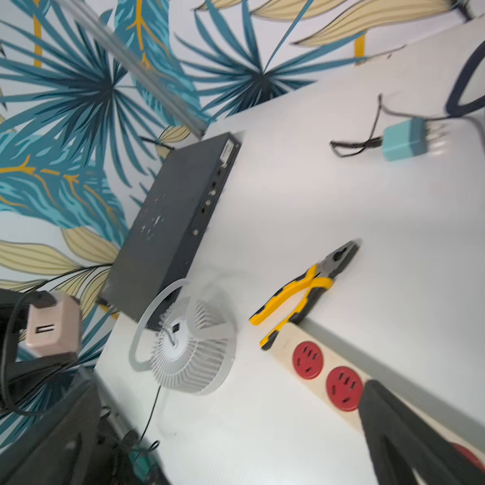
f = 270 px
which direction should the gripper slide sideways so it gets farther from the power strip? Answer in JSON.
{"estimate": "left"}
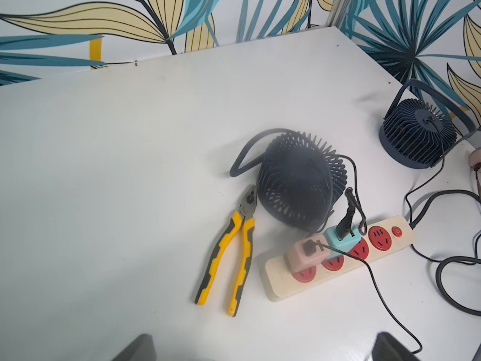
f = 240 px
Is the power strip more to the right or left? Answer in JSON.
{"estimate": "right"}
